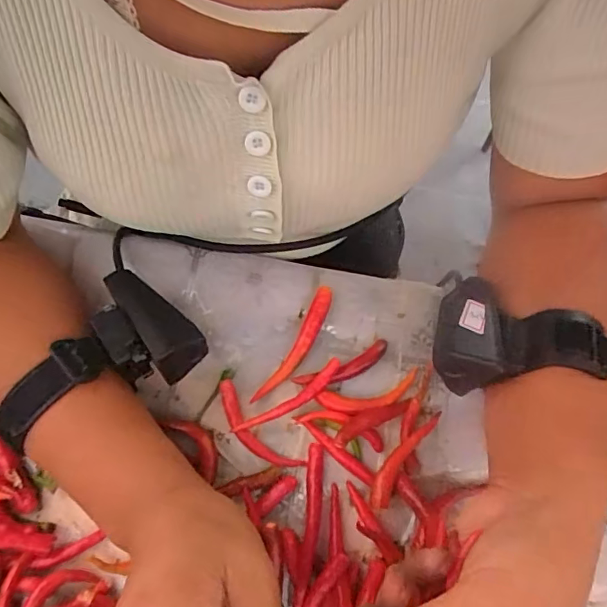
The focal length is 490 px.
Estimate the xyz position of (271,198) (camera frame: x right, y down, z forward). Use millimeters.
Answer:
(-17, -55, 259)

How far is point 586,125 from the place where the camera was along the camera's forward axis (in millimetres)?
268

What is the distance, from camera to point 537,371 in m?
0.263

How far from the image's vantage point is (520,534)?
0.204 metres

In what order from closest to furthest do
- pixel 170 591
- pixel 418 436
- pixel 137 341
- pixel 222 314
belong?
pixel 170 591 → pixel 137 341 → pixel 418 436 → pixel 222 314

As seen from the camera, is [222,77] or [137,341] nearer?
[222,77]

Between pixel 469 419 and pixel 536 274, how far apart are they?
0.329ft

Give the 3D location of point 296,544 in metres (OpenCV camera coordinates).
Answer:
(-0.004, 0.141, 0.288)

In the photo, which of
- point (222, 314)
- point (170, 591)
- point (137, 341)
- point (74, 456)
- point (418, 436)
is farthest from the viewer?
point (222, 314)

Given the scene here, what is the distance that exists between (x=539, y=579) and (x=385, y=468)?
0.108m

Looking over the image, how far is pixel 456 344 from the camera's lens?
26.3 cm

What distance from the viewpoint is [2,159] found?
0.251m

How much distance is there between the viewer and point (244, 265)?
1.132 feet

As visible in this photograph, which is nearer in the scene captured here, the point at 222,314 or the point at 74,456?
the point at 74,456

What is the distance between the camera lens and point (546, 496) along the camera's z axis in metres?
0.219

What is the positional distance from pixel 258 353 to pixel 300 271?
0.210ft

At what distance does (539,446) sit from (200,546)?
164 mm

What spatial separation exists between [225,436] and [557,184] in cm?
27.5

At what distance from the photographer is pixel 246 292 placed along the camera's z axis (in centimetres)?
34.0

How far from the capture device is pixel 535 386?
0.259 meters

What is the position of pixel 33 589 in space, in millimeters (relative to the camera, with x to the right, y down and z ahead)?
(-147, 155, 267)

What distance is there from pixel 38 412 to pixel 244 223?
0.484 ft

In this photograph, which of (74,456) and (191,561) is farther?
(74,456)
